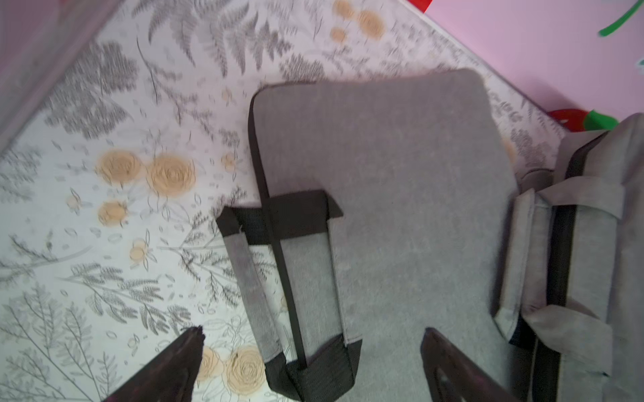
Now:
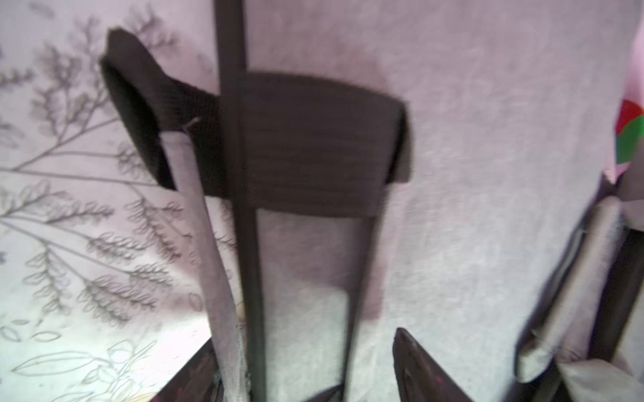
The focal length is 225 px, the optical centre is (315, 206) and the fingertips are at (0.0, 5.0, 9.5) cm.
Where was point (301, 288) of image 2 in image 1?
[304, 273]
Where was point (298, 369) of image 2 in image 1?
[314, 320]
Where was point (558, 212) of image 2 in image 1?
[472, 210]
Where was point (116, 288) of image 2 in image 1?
[232, 290]
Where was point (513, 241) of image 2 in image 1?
[437, 234]
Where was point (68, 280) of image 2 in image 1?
[217, 287]
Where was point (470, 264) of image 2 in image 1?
[407, 252]
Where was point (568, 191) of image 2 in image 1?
[474, 195]
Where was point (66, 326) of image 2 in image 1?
[217, 307]
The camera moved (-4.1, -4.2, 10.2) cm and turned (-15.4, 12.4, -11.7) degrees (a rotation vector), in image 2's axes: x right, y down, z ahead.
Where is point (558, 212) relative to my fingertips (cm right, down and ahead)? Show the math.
Match in image 1: (472, 210)
Lens distortion: small
Corrected for the turn = (472, 210) rotated by (15.4, -12.4, 11.7) degrees = (412, 176)
Disparity in x = 412 - 558 = -146 px
Pixels from centre = 412 - 315 = 97 px
Depth = (focal length * move right - pixels from centre * move ahead) / disparity = (225 * (-4.1) - 97 * 10.2) / (-146) = (-922.5 - 989.4) / (-146) = -1911.9 / (-146) = 13.1 cm
Right of the camera = (x - centre x) * depth / focal length = (558 - 315) * 13.1 / 225 = 14.1 cm
Down from the camera = (y - centre y) * depth / focal length = (212 - 206) * 13.1 / 225 = 0.3 cm
From the fingertips = (right, down, depth) - fingertips = (14.1, 0.3, 13.1) - (0.0, 5.0, 9.5) = (14.1, -4.7, 3.6) cm
Between the fingers? no
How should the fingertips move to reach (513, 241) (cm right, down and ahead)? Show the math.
Match in image 1: (437, 234)
Lens distortion: small
Corrected for the turn = (437, 234) rotated by (15.4, -12.4, 11.7) degrees = (378, 191)
Disparity in x = 378 - 513 = -135 px
Pixels from centre = 378 - 315 = 63 px
Depth = (focal length * move right - pixels from centre * move ahead) / disparity = (225 * (-4.1) - 63 * 10.2) / (-135) = (-922.5 - 642.6) / (-135) = -1565.1 / (-135) = 11.6 cm
Right of the camera = (x - centre x) * depth / focal length = (513 - 315) * 11.6 / 225 = 10.2 cm
Down from the camera = (y - centre y) * depth / focal length = (241 - 206) * 11.6 / 225 = 1.8 cm
From the fingertips = (right, down, depth) - fingertips = (10.2, 1.8, 11.6) - (0.0, 5.0, 9.5) = (10.2, -3.2, 2.1) cm
Between the fingers? no
